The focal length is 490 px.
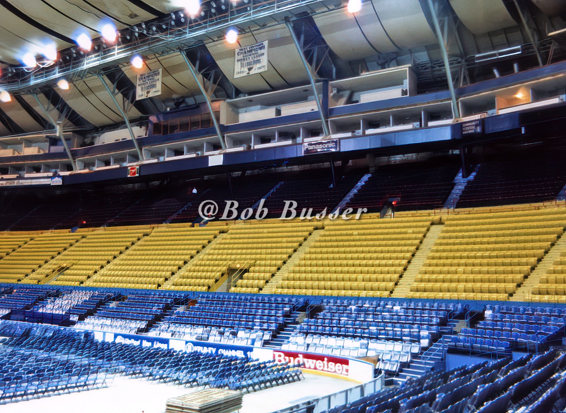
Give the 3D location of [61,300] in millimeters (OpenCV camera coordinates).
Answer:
(-11198, 4736, 24516)

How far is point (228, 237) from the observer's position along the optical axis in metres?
27.8

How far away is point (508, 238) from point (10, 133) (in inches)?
1529

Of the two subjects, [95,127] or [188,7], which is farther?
[95,127]

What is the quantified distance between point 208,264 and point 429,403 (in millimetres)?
18596

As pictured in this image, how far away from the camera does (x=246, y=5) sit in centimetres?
2384

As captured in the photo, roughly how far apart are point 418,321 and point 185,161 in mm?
19708

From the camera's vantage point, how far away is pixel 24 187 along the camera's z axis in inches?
1454

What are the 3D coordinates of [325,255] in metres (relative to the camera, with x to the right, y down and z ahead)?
(1.96, 2.28, 22.39)

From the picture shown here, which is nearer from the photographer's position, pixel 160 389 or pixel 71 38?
pixel 160 389

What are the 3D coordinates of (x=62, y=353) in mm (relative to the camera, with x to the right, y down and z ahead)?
(-7252, 4854, 15992)

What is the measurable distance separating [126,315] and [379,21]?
18.3 meters

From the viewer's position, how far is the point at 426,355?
1330 centimetres

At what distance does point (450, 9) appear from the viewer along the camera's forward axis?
22.6m

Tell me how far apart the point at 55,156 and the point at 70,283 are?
14.1 meters

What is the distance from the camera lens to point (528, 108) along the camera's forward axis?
830 inches

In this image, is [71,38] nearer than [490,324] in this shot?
No

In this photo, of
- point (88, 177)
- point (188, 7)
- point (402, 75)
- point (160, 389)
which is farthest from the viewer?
point (88, 177)

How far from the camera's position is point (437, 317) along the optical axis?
15.0 metres

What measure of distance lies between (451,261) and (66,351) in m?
14.1

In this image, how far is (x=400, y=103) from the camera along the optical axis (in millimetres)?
25781

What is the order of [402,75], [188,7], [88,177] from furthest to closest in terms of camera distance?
[88,177] → [402,75] → [188,7]

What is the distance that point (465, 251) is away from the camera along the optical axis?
19.2 m
